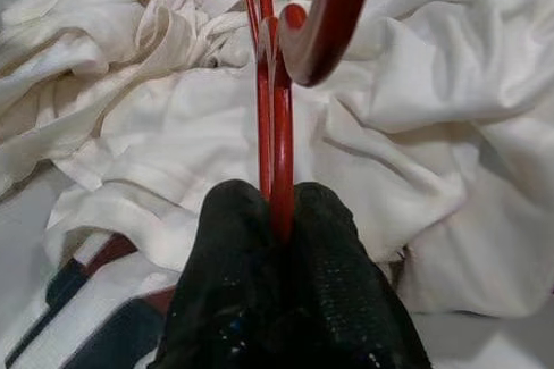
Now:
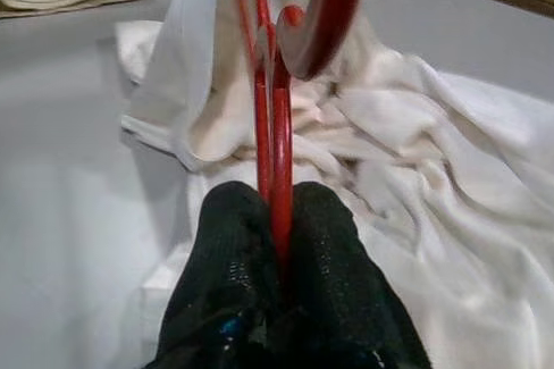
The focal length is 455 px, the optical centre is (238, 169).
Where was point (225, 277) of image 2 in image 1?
on the gripper
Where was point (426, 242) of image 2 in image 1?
hidden
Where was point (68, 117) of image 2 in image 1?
out of view
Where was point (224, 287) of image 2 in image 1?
on the gripper
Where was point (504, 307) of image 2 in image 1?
[376, 73]
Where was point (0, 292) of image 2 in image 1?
out of view
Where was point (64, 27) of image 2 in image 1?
out of view
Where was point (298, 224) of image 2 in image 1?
on the gripper
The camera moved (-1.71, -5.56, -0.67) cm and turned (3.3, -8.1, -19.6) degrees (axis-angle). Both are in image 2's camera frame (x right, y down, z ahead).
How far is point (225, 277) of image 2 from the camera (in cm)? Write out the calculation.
Same point in image 1: it moves with the camera, so can't triangulate
Depth ≈ 6.4 cm
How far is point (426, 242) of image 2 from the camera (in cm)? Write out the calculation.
Same point in image 1: hidden, so can't triangulate
Depth ≈ 21.5 cm
